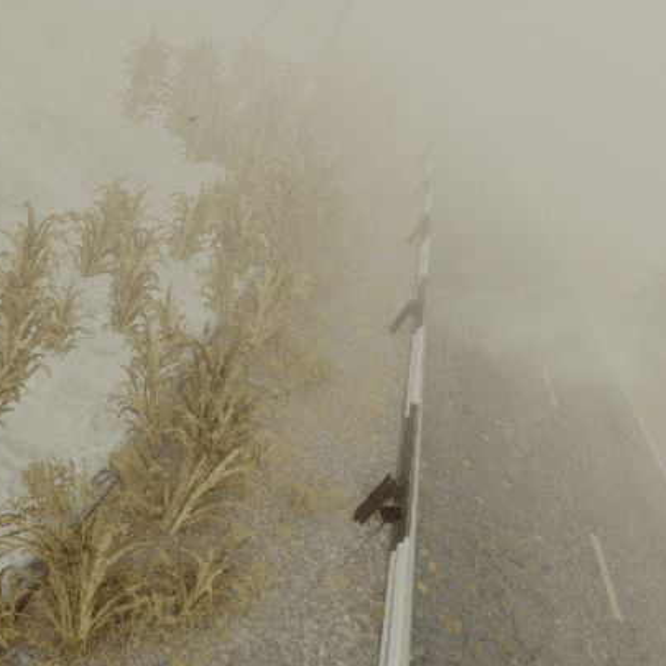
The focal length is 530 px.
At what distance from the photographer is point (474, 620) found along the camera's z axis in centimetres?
654

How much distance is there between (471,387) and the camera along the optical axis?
35.5 feet

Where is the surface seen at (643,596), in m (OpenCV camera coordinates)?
(5.16, 4.34, 8.41)

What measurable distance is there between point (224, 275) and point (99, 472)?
3.54m

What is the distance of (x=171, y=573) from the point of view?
4.90 metres

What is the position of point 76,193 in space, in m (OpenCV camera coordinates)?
(-4.94, -2.73, 10.57)

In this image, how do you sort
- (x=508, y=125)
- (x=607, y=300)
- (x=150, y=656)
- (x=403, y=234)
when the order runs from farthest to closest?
(x=508, y=125), (x=607, y=300), (x=403, y=234), (x=150, y=656)

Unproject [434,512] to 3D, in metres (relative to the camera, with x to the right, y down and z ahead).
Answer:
(1.52, 2.62, 7.68)

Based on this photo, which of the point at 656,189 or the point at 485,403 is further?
the point at 656,189

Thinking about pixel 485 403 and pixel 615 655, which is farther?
pixel 485 403

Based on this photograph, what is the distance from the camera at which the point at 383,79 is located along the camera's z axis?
3212cm

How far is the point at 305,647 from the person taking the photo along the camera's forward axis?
5573 millimetres

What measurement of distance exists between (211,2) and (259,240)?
85.1 feet

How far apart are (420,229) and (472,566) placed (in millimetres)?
10132

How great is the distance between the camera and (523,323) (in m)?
15.0

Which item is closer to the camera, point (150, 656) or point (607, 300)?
point (150, 656)

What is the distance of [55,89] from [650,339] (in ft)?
69.9

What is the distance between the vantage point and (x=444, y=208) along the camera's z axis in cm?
2030

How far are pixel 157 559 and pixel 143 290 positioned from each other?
4.01 m

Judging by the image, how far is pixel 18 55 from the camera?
13604 millimetres

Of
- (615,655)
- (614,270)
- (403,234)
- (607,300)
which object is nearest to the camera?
(615,655)

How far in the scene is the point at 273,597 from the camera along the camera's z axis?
581 centimetres
